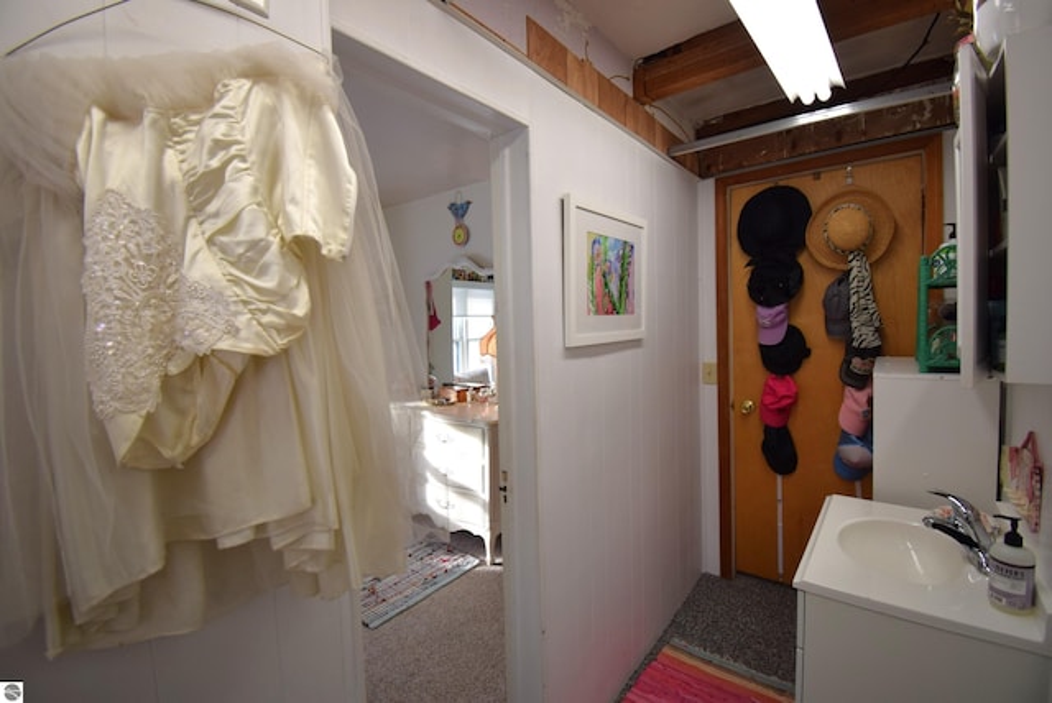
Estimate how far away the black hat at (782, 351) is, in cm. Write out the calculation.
Edge pixels: (763, 366), (805, 339)
Physical size ≈ 25.1 cm
Apparent size = √((805 − 763)² + (366 − 339)²) = 50 px
Focal length ≈ 470 px
Depth = focal length × physical size / apparent size = 470 × 25.1 / 50 = 235.9 cm
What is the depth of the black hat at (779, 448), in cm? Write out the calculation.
Edge pixels: (771, 426), (783, 476)
Physical size ≈ 26.1 cm
Apparent size = √((783 − 771)² + (476 − 426)²) = 51 px
Depth = focal length × physical size / apparent size = 470 × 26.1 / 51 = 240.5 cm
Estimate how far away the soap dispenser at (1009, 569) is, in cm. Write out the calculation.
Edge pixels: (1013, 516), (1012, 613)
Physical size ≈ 21.0 cm
Apparent size = √((1013 − 1012)² + (613 − 516)²) = 97 px
Depth = focal length × physical size / apparent size = 470 × 21.0 / 97 = 101.8 cm
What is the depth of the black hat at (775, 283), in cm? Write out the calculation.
Edge pixels: (746, 282), (803, 282)
Physical size ≈ 27.7 cm
Apparent size = 803 − 746 = 57 px
Depth = focal length × physical size / apparent size = 470 × 27.7 / 57 = 228.4 cm
